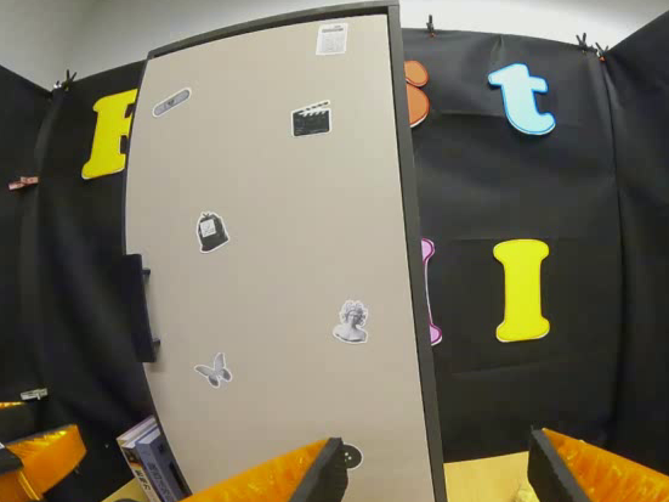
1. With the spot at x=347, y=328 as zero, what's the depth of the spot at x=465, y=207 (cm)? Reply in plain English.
Along the depth axis, the spot at x=465, y=207 lies beyond the spot at x=347, y=328 by 49.3 centimetres.
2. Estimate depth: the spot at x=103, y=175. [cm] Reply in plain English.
Measured from the camera, the spot at x=103, y=175 is 87.9 centimetres away.
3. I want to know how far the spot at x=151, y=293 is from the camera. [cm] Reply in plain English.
The z-distance from the camera to the spot at x=151, y=293 is 42.3 centimetres.
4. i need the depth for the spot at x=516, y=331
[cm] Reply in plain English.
From the viewpoint of this photo, the spot at x=516, y=331 is 88.1 centimetres away.
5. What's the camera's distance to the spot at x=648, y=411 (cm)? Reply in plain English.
The spot at x=648, y=411 lies at roughly 68.4 centimetres from the camera.
